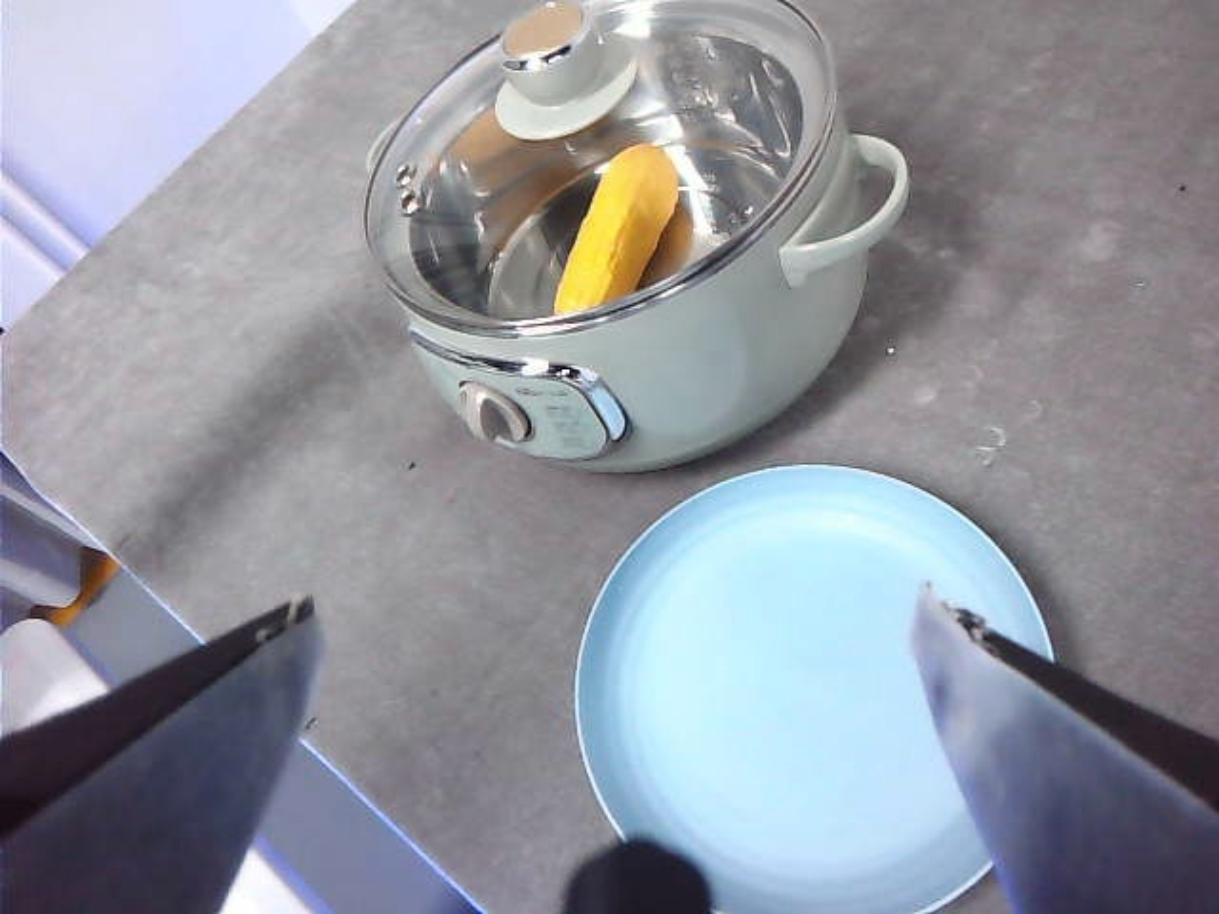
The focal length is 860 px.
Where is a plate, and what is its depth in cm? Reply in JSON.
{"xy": [755, 728], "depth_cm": 37.6}
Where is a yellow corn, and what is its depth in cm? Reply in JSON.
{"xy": [637, 191], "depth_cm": 46.7}
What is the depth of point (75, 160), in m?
1.339
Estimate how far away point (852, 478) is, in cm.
40.5
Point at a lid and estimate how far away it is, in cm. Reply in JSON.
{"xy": [477, 208], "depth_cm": 48.8}
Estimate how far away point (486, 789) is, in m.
0.406
